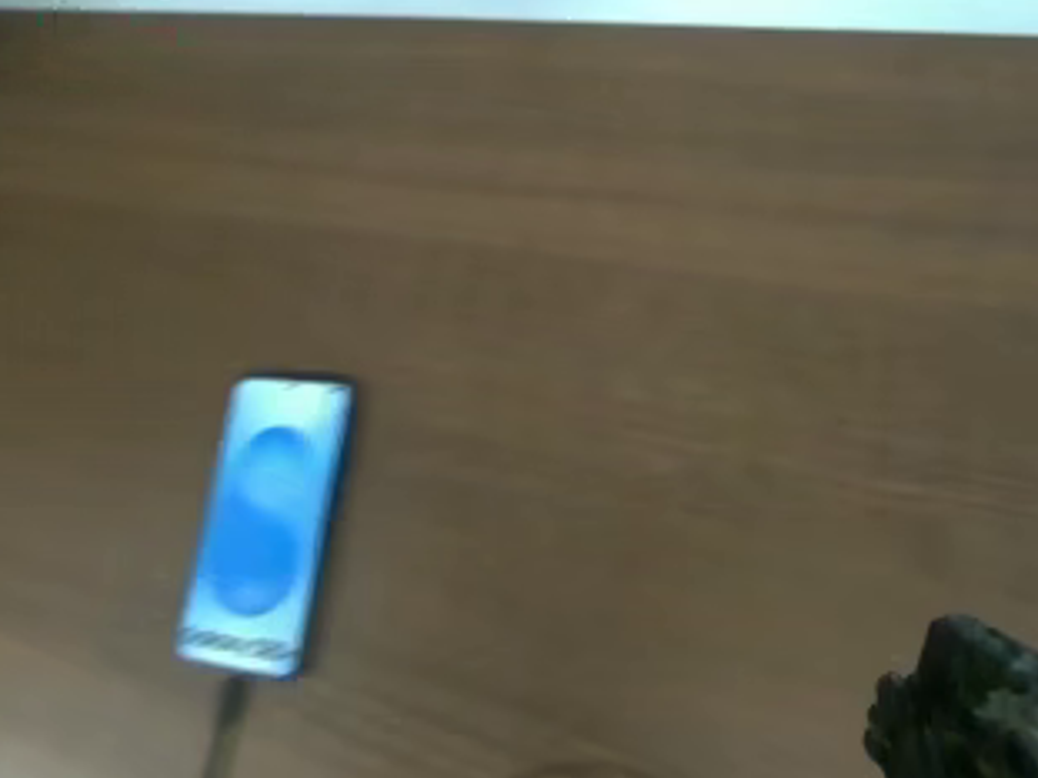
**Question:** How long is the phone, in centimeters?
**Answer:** 15.9

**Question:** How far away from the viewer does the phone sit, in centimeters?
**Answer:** 60.7

